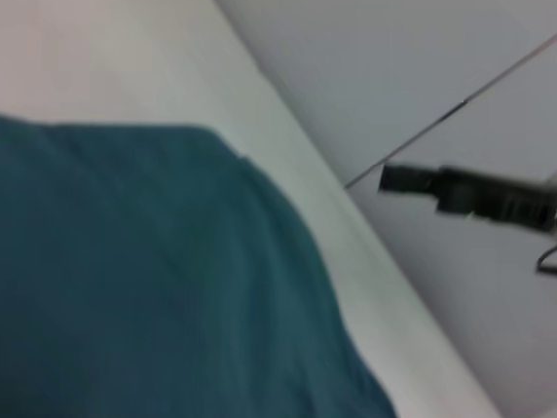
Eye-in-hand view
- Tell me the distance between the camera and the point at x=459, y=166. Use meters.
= 0.790
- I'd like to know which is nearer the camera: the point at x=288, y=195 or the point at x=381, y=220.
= point at x=288, y=195
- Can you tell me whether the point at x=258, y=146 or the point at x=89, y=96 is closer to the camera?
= point at x=89, y=96
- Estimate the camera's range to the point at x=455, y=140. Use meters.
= 0.792
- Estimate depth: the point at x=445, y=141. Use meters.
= 0.797
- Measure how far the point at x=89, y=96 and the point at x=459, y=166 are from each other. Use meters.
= 0.562
